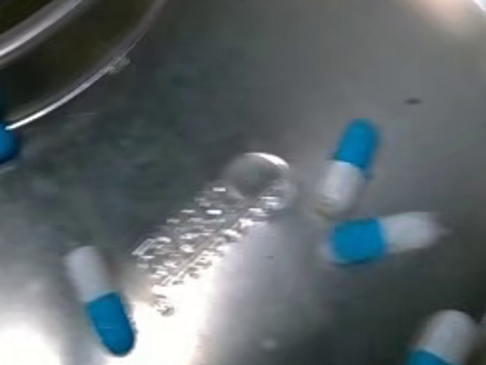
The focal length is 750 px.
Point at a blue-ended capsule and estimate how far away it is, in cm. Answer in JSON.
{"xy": [345, 178], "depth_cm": 15.5}
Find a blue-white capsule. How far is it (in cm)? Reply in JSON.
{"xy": [94, 287], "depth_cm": 14.8}
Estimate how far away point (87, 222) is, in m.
0.15
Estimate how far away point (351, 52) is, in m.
0.17
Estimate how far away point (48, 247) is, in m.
0.15
